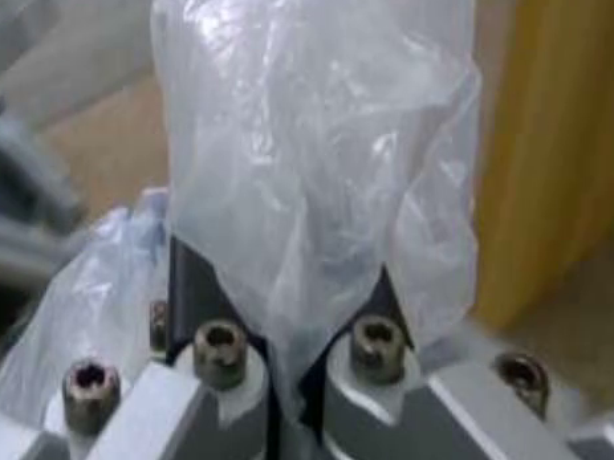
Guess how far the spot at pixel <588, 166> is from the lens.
around 61.2 centimeters
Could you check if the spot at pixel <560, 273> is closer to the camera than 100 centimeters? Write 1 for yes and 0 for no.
1
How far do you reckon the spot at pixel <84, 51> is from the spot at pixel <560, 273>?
around 75.5 centimeters
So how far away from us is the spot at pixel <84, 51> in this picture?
around 102.8 centimeters
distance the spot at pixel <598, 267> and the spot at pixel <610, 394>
around 12.9 centimeters
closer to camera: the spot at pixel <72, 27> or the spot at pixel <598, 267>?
the spot at pixel <598, 267>
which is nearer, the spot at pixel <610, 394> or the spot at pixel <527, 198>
the spot at pixel <527, 198>
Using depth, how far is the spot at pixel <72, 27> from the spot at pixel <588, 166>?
around 83.9 centimeters
